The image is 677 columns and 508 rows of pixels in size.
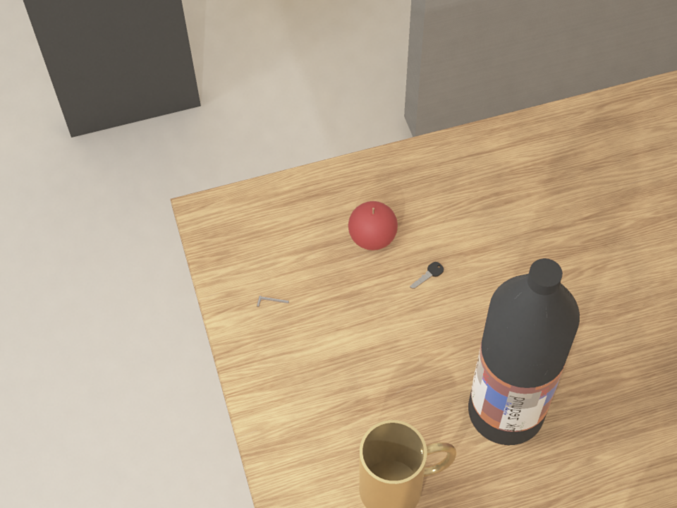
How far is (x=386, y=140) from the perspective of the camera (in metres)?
2.666

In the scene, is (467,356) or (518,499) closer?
(518,499)

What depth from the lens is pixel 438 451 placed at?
3.847 ft

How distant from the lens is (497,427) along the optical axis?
1.240 m

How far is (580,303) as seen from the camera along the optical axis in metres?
1.367

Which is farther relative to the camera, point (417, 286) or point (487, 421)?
point (417, 286)

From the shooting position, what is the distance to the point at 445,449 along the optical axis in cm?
117.5

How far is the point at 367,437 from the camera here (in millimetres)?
1169

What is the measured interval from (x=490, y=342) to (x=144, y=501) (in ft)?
4.215

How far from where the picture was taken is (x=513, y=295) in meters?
1.066

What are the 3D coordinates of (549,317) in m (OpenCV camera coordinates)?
(0.197, 0.060, 1.055)

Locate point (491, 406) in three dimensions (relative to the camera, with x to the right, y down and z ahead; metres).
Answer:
(0.163, 0.162, 1.206)

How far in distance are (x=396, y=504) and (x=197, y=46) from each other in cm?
185.4

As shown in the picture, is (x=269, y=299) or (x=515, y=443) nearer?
(x=515, y=443)

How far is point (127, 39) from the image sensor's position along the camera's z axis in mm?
2463

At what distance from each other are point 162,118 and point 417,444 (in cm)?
168.5

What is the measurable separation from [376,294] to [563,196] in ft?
0.919

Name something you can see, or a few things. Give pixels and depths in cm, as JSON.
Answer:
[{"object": "bottle", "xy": [522, 354], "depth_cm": 108.1}, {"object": "key", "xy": [430, 273], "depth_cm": 138.7}]
